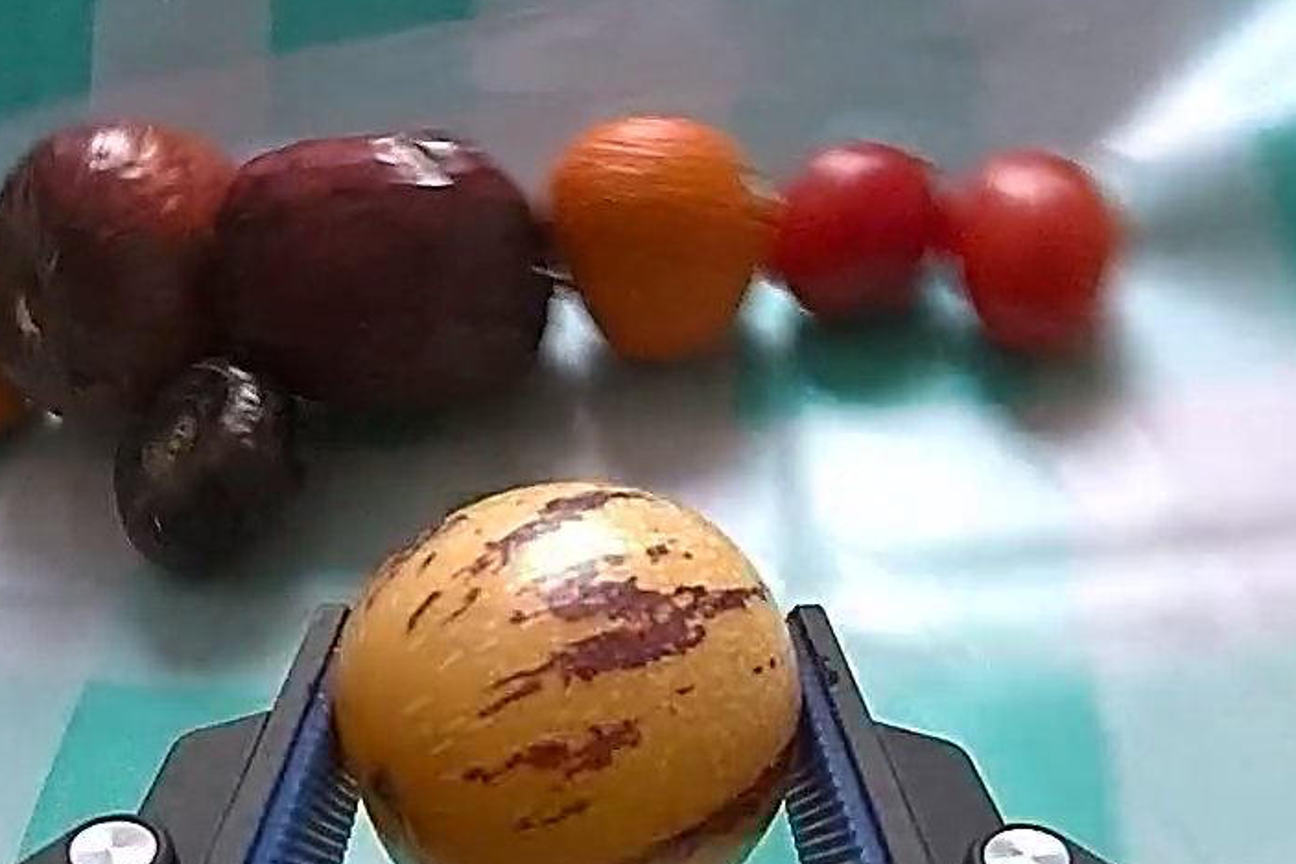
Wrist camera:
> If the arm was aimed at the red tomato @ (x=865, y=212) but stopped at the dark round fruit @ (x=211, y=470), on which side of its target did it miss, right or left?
left
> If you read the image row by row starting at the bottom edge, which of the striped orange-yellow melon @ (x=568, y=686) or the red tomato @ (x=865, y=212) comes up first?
the striped orange-yellow melon
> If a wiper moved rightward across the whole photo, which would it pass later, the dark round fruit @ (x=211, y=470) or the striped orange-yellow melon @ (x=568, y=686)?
the striped orange-yellow melon
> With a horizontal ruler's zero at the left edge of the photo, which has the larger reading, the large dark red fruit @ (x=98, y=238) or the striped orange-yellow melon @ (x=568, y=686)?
the striped orange-yellow melon
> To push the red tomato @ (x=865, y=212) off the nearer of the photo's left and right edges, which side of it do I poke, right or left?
left
